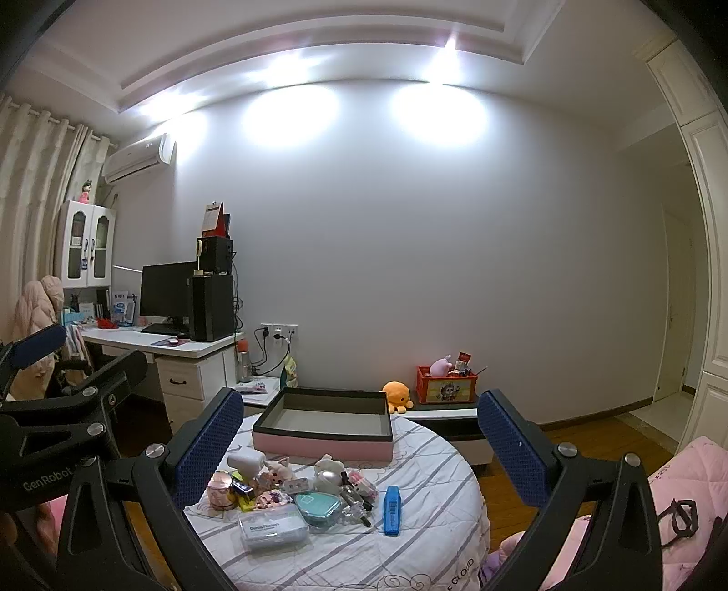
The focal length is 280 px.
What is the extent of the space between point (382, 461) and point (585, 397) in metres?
2.144

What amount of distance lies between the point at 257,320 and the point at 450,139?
1740 mm

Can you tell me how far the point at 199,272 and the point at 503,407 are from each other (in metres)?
1.593

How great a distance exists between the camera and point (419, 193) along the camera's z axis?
1.587m

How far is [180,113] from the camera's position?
1624mm

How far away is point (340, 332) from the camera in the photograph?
168.1cm

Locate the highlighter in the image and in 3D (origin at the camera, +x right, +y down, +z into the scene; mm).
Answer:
(391,509), at (50, 292, 338)

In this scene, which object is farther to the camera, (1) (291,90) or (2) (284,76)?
(1) (291,90)

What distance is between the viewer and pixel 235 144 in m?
1.616

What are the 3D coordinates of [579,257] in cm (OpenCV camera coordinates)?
(161.4, -40.2, 155.0)

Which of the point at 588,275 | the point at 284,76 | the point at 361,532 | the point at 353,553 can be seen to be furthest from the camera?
the point at 588,275

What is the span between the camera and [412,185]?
1.584 meters

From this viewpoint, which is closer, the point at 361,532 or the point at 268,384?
the point at 361,532

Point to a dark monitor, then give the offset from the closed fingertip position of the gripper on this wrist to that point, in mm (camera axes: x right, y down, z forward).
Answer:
(166, 291), offset (-1267, -172, 1417)

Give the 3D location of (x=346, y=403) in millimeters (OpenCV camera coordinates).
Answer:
(-31, 243, 716)

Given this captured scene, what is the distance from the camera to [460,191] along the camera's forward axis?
1.570 m

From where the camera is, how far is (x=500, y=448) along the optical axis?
3.46 inches

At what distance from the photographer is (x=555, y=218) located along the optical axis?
60.66 inches

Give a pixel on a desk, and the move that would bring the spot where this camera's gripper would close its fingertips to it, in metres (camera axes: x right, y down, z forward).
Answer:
(150, 346), offset (-1.111, 0.146, 1.070)

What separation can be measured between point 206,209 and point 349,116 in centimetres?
111.2

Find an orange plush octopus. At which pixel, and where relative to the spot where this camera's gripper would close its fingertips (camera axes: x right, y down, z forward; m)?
(397,394), offset (0.200, 0.387, 1.257)
